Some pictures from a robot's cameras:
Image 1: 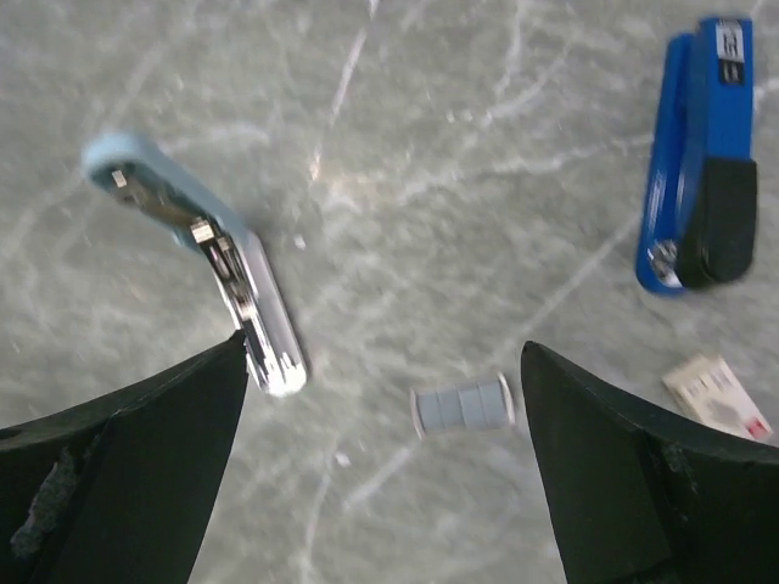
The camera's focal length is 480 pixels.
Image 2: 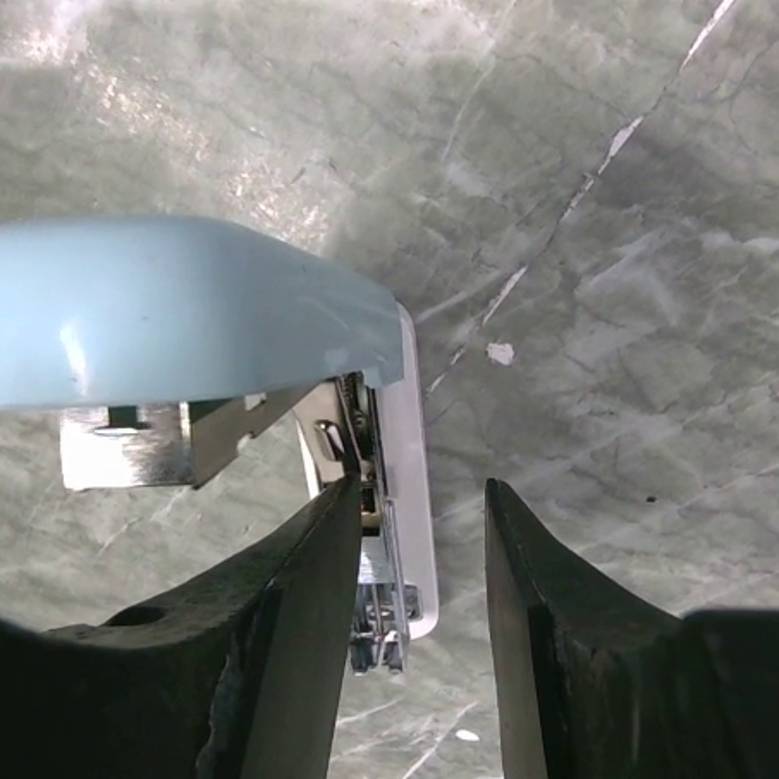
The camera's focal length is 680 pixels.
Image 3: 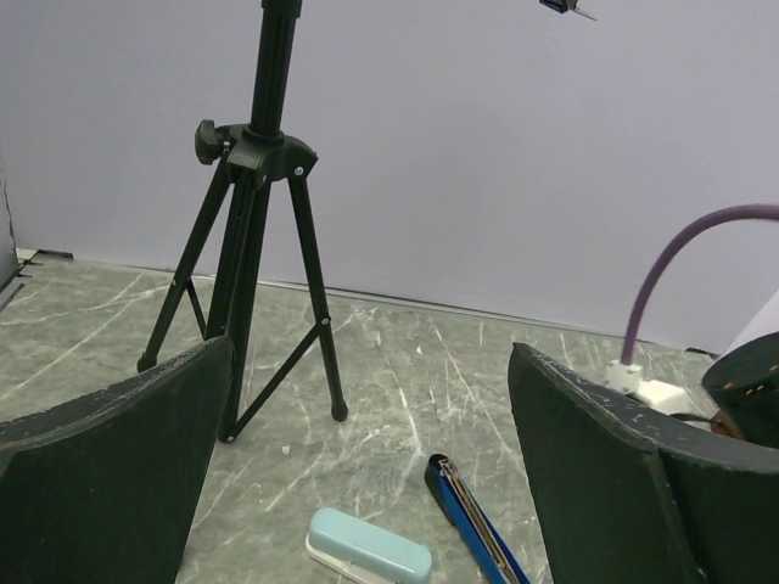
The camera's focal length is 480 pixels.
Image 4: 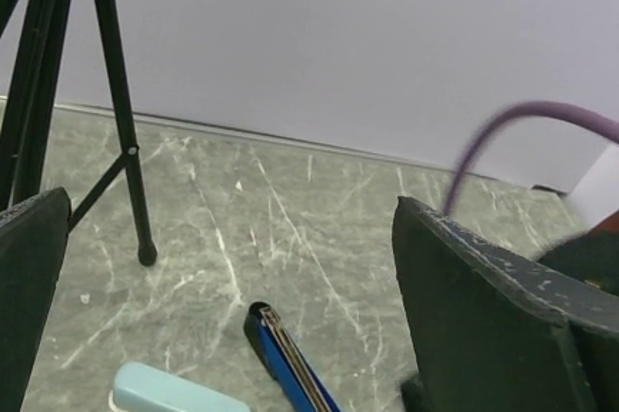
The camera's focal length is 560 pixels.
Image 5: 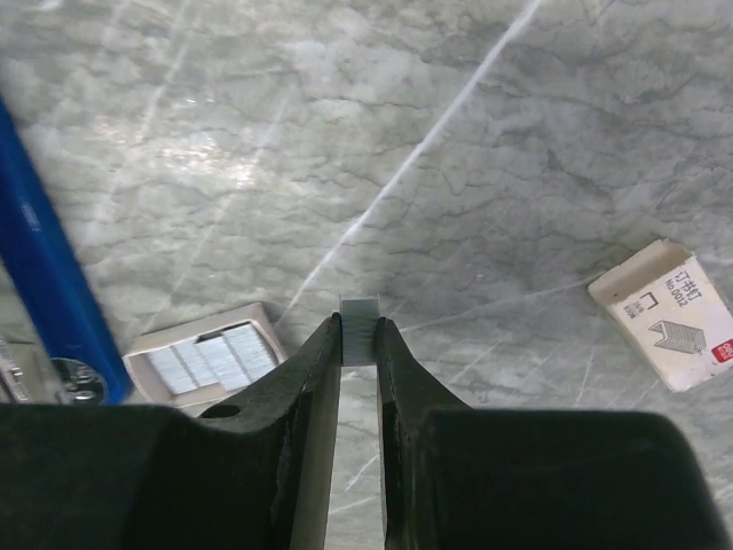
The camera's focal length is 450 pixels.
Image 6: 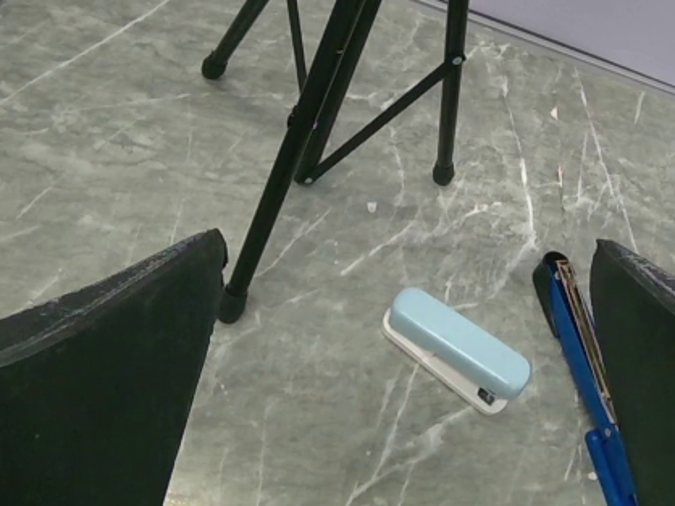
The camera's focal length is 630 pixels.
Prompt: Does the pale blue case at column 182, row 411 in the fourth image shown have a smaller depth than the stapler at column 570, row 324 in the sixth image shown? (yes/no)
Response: Yes

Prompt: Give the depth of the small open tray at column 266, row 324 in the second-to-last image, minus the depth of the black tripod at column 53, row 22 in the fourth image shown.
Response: -15.1 centimeters

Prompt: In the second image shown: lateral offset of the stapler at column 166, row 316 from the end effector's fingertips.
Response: Left by 1.7 centimeters

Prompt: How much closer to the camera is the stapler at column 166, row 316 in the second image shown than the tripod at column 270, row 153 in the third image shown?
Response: 23.9 centimeters

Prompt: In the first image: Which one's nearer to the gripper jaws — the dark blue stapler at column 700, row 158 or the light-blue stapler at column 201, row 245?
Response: The light-blue stapler

